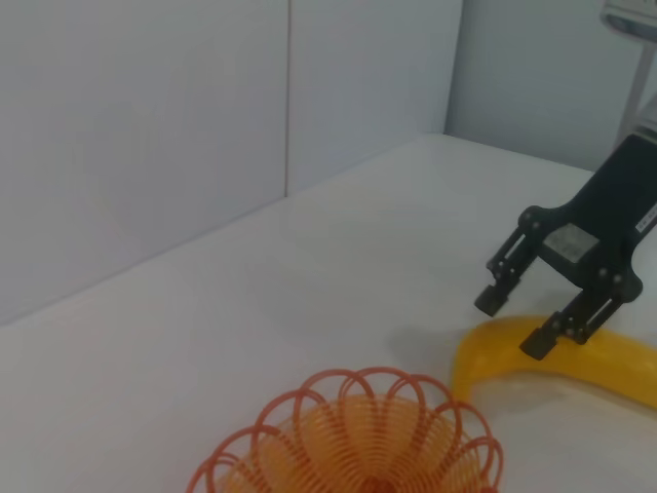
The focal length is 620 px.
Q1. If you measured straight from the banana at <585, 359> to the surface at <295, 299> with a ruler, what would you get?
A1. 22.6 cm

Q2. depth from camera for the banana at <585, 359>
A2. 43.7 cm

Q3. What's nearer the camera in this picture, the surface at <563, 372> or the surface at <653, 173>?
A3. the surface at <653, 173>

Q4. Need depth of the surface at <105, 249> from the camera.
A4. 52.4 cm

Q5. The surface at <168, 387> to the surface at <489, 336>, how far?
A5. 22.3 cm

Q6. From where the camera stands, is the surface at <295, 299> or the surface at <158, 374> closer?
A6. the surface at <158, 374>

